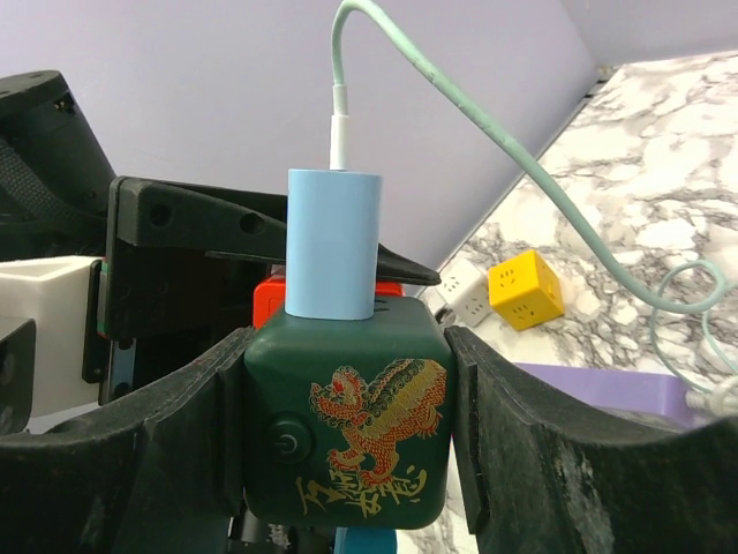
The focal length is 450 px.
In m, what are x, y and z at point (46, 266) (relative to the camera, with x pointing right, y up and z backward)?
(-0.119, 0.005, -0.164)

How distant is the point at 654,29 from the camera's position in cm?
61.2

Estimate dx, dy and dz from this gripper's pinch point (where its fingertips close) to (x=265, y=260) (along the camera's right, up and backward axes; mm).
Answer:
(-35, 27, -26)

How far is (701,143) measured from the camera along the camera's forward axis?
497 millimetres

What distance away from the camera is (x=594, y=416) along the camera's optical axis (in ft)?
0.249

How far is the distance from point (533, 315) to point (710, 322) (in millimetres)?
162

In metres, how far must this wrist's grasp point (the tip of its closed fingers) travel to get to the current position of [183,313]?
0.078

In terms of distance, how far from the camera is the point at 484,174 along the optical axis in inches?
29.28

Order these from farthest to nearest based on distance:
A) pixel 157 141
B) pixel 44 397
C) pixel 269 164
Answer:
pixel 269 164 > pixel 157 141 > pixel 44 397

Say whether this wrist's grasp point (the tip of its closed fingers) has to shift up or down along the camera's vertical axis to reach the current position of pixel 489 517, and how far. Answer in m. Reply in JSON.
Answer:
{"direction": "down", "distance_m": 0.032}

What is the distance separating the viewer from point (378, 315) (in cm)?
13.4

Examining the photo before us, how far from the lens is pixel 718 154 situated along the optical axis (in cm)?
47.4

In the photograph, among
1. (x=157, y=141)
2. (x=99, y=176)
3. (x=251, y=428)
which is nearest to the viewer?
(x=251, y=428)

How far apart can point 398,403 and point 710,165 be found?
1.717 ft

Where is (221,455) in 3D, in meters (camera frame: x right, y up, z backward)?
(-0.036, -0.042, -0.107)

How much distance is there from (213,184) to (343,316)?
547mm

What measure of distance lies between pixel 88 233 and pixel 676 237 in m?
0.505

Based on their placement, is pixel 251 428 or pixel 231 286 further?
pixel 231 286

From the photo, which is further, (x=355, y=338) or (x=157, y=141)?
(x=157, y=141)

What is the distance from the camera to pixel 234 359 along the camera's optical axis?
0.115m

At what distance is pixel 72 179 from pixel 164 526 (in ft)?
0.609

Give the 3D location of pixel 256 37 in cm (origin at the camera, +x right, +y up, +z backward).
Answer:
(-14.7, 30.8, -57.2)

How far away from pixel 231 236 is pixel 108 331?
0.056m

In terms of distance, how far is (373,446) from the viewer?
11.6 centimetres

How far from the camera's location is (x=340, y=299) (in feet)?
0.412

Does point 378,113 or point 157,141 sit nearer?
point 157,141

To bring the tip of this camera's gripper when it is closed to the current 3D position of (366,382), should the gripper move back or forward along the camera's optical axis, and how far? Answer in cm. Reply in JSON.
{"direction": "back", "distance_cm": 3.5}
